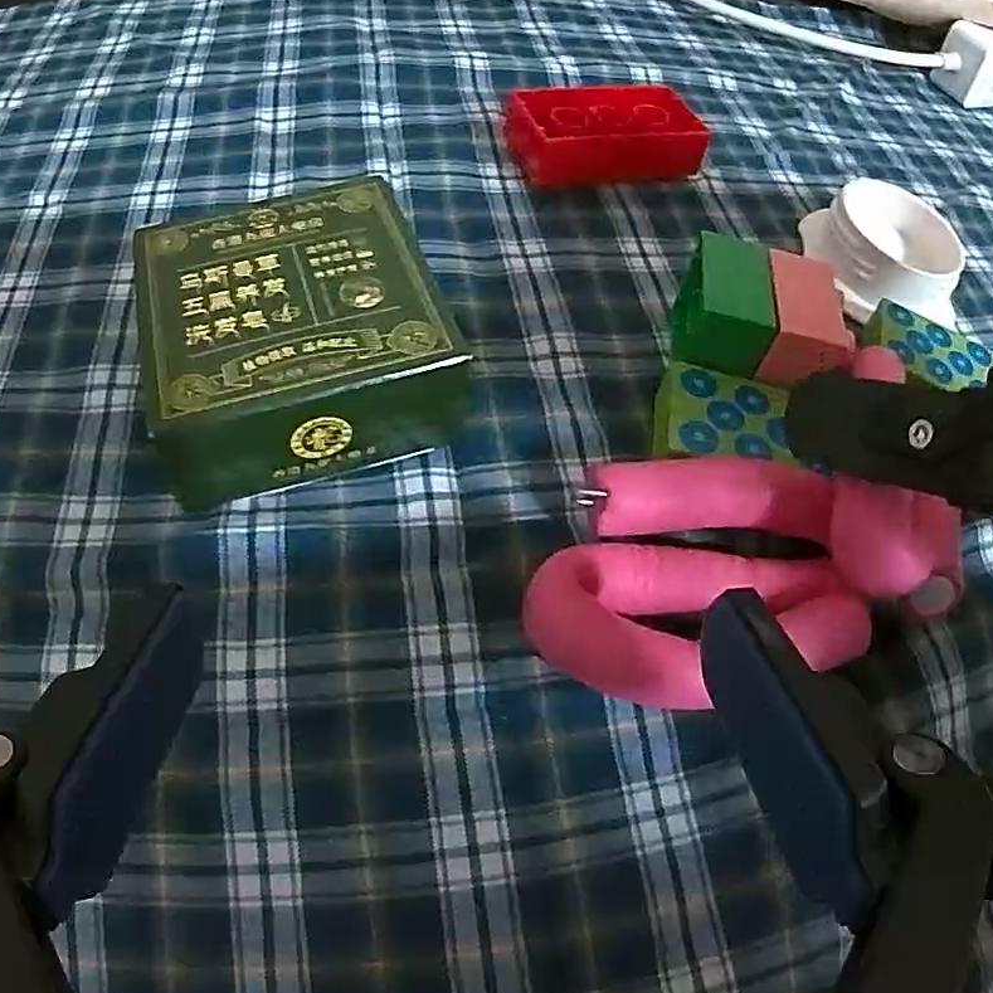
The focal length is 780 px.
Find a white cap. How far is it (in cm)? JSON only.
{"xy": [886, 258], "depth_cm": 21.3}
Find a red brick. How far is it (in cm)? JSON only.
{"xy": [602, 135], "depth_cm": 23.5}
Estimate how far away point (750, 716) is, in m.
0.088
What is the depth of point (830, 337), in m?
0.174
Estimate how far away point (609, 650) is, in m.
0.135
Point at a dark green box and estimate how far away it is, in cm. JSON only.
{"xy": [293, 351], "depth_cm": 15.3}
